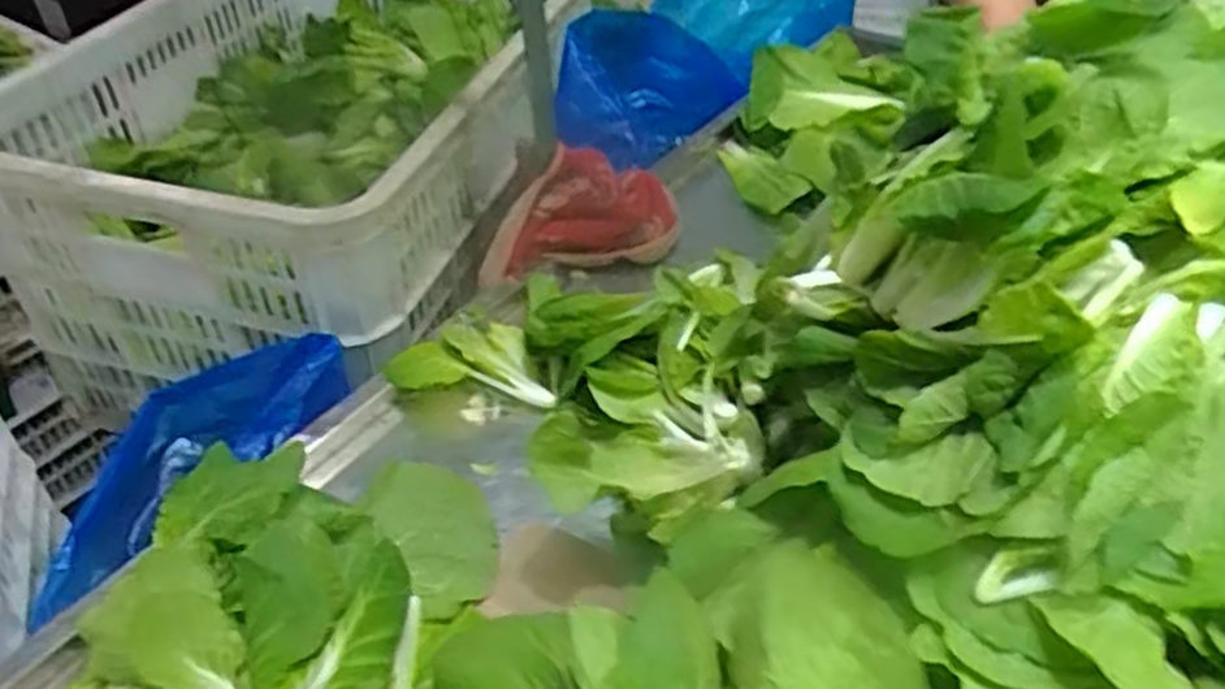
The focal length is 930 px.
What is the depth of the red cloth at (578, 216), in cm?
80.7
